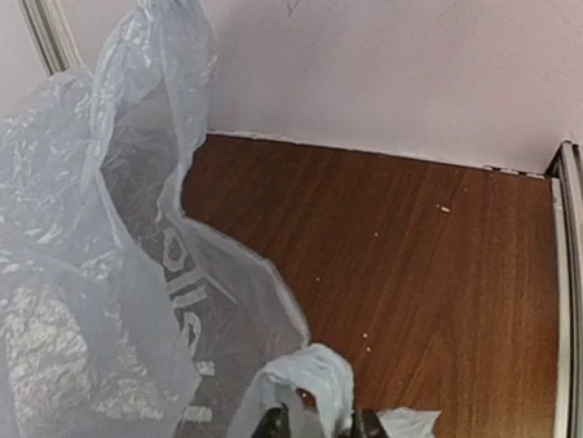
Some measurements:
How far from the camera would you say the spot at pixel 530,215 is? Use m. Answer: 0.357 meters
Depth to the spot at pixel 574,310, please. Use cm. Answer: 28.3 centimeters
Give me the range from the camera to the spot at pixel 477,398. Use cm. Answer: 25.3 centimeters
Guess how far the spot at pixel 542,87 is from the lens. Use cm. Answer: 38.5 centimeters
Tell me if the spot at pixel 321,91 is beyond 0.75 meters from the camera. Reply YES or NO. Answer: NO
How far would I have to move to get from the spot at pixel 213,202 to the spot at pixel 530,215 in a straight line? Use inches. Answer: 12.0 inches
